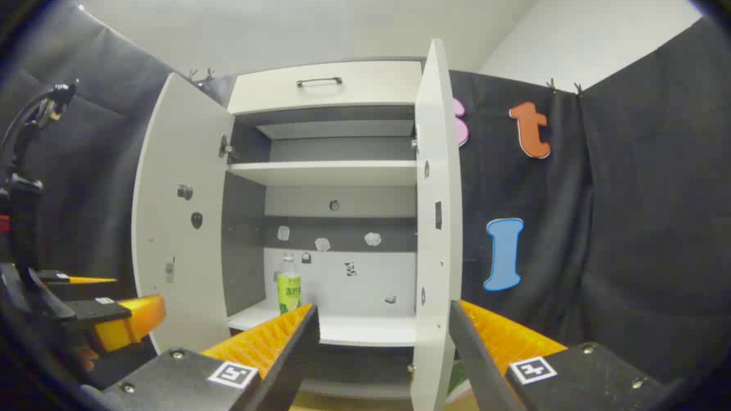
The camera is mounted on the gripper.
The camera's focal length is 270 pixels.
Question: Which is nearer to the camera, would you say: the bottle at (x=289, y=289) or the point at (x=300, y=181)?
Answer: bottle at (x=289, y=289)

